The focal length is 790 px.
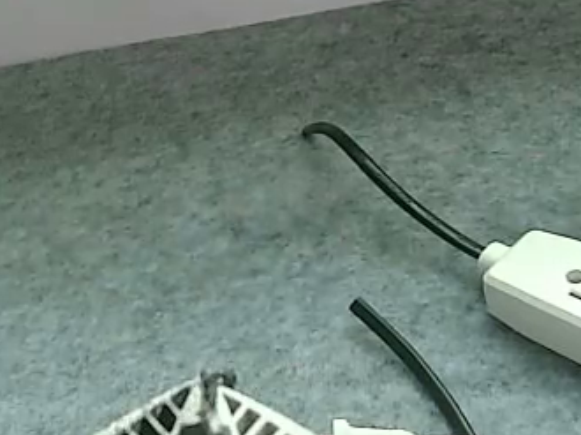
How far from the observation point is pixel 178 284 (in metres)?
0.299

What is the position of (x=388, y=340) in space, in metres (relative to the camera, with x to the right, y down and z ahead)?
(0.031, 0.039, 0.249)

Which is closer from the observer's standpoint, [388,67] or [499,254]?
[499,254]

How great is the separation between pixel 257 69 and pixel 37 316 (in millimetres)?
180

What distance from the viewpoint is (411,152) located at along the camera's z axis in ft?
1.094

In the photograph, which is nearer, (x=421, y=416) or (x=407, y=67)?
(x=421, y=416)

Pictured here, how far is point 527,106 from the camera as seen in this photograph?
34.2cm

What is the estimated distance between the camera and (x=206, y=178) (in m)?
0.349

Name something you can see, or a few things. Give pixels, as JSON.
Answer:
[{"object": "black rubbery cord", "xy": [411, 205]}]

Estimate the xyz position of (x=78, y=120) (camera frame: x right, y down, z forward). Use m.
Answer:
(-0.111, -0.051, 0.414)

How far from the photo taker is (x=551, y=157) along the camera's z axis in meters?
0.313

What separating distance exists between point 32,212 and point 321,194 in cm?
13.6

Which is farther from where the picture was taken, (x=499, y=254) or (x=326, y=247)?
(x=326, y=247)

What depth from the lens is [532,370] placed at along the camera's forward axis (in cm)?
23.8

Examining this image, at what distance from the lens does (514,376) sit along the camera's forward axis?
9.36 inches

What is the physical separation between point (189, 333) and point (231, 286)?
0.085ft

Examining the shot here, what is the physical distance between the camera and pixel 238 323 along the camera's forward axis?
0.277 m

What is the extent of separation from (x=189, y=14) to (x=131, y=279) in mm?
205
